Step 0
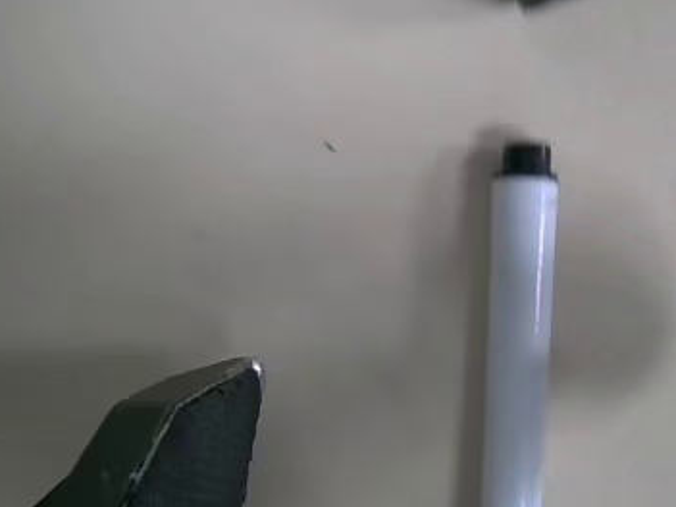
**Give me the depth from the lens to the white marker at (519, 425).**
10.7 cm

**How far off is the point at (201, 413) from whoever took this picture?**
8.4 cm

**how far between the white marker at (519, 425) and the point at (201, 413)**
4.8 cm

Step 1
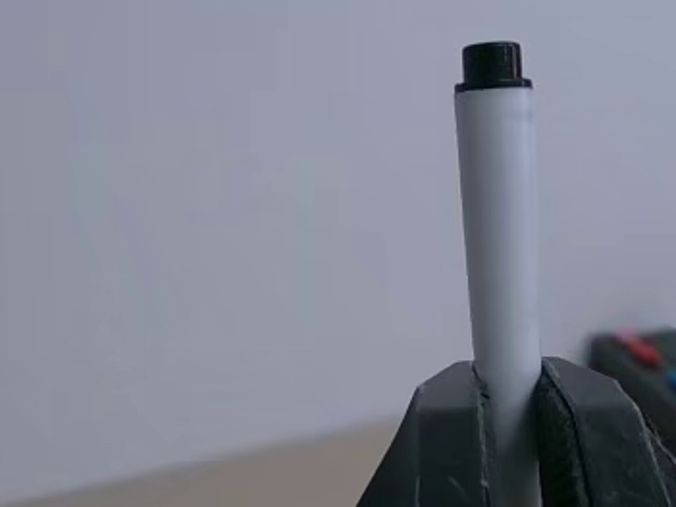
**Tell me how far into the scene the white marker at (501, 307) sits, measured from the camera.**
9.0 cm

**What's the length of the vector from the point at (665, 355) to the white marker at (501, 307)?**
57.3 cm

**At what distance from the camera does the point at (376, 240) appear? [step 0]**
11.2 cm

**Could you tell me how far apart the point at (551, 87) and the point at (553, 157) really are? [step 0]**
1.0 cm

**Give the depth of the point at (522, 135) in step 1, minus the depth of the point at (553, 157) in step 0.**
-2.1 cm

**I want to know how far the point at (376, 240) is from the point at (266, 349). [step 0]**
2.3 cm

